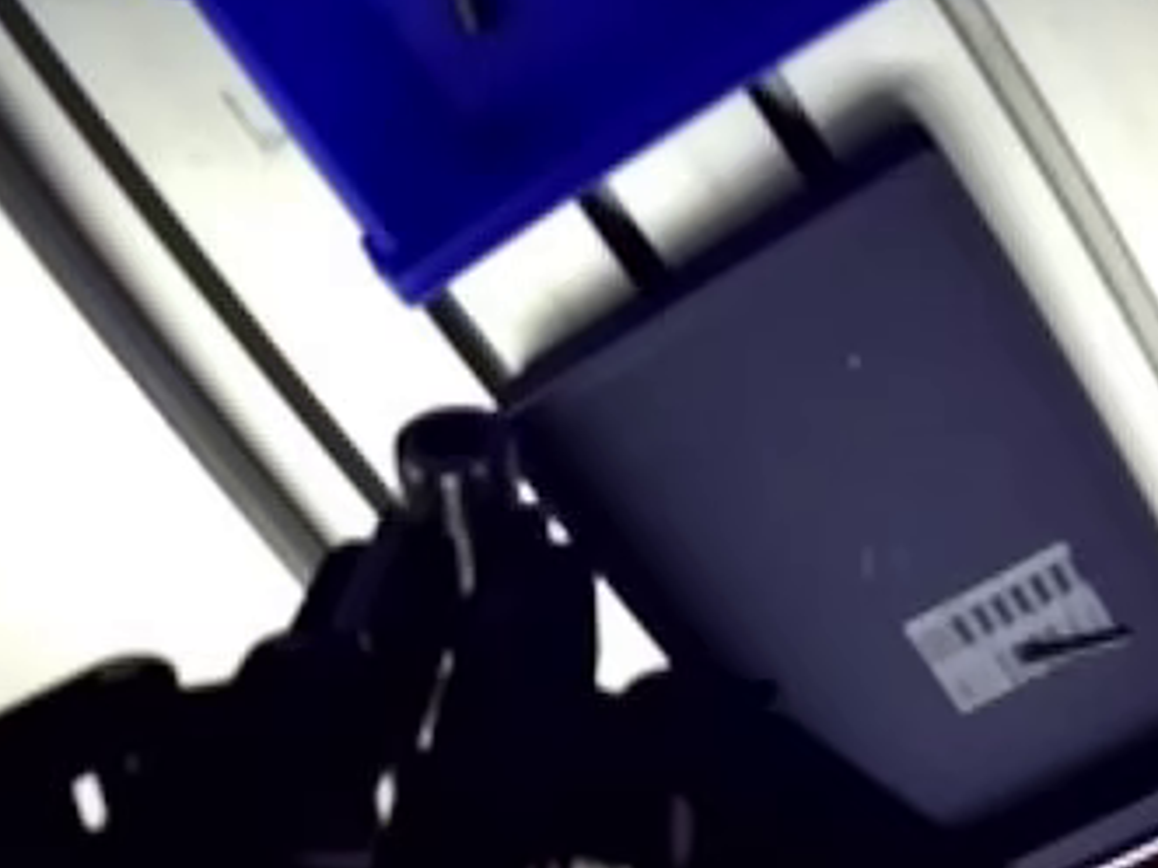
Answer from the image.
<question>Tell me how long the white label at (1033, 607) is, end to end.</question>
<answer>50 millimetres</answer>
